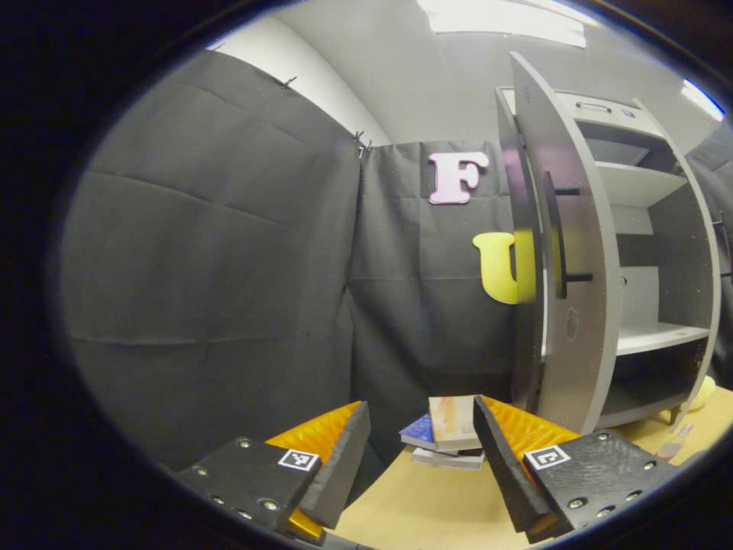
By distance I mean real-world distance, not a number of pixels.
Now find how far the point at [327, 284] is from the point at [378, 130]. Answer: 2.169 m
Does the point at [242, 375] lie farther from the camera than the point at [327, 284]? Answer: no
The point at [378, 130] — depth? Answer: 2.179 m
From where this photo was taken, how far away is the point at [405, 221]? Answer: 1.030 m
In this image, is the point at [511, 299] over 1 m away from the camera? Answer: no
